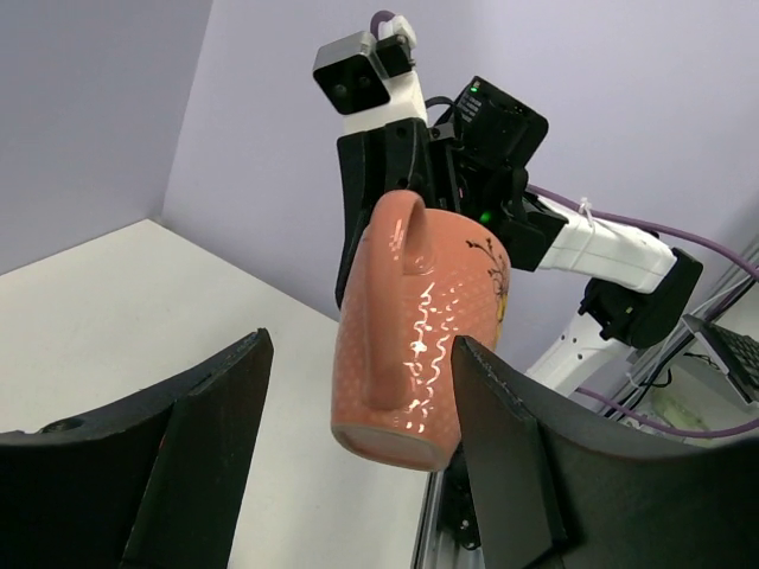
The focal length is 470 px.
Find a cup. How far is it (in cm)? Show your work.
Location: (428, 279)
Edges: (377, 461), (451, 212)
Span in pixels = sqrt((451 - 377)**2 + (461 - 212)**2) = 260 px
Real span ~ 11.5 cm
Distance from the camera = focal length * real span / span in pixels = 470 * 11.5 / 260 = 20.8 cm
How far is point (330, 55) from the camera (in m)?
0.289
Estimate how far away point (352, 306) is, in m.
0.201
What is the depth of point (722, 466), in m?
0.039
